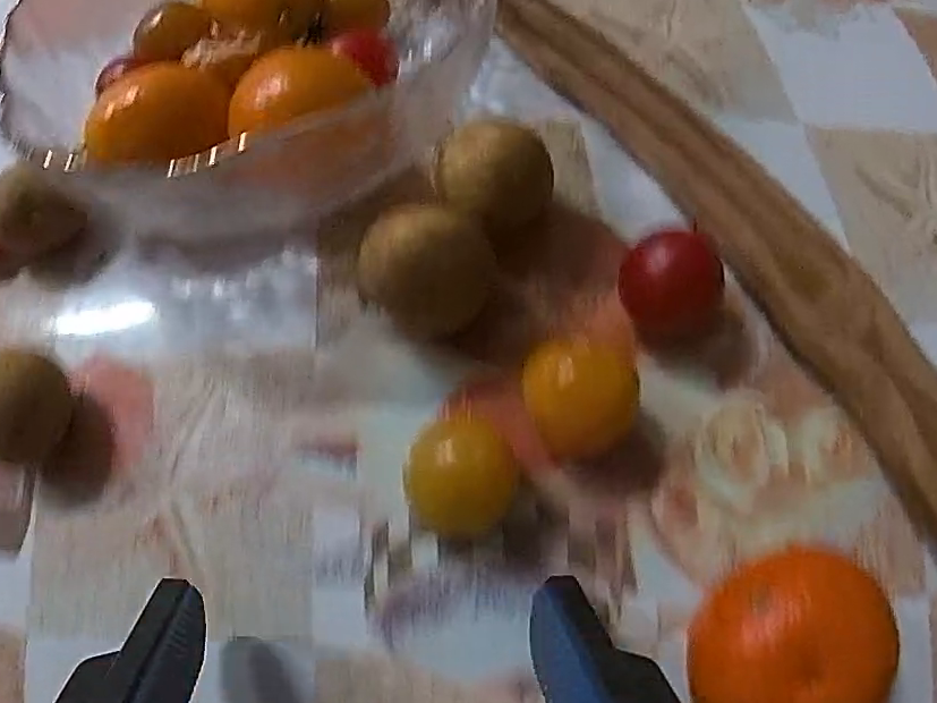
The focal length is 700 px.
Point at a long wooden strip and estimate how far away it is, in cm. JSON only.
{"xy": [812, 291], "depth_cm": 12.5}
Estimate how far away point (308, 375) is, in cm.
14.8
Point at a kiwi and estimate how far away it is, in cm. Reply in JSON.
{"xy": [423, 260], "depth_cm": 12.9}
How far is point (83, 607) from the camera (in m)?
0.138
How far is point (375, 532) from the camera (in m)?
0.135
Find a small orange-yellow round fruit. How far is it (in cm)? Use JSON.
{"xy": [580, 388], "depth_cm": 11.9}
